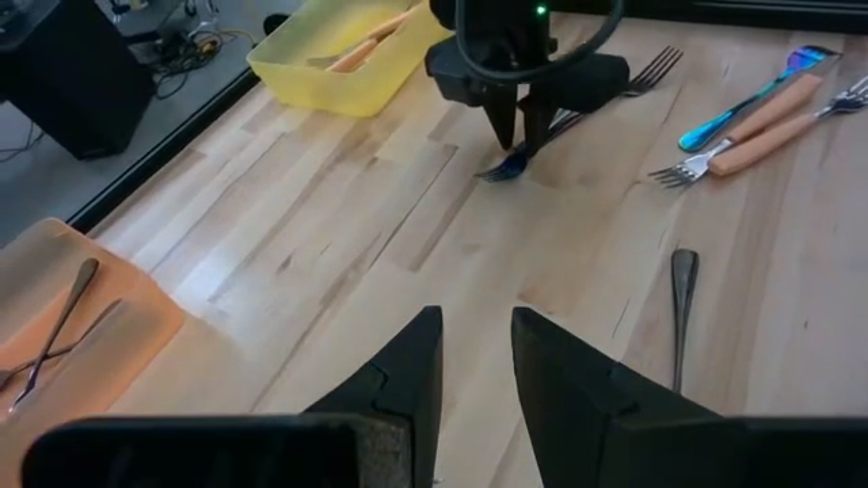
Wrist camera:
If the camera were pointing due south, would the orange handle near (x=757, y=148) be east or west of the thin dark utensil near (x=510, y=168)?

West.

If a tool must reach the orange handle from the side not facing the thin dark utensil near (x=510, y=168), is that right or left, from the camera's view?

Right.

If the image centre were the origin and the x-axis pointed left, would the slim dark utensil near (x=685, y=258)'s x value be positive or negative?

Negative.

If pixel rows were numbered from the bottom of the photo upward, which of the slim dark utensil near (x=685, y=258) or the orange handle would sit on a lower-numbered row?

The slim dark utensil.

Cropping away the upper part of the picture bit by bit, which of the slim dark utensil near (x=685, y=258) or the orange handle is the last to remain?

The slim dark utensil.

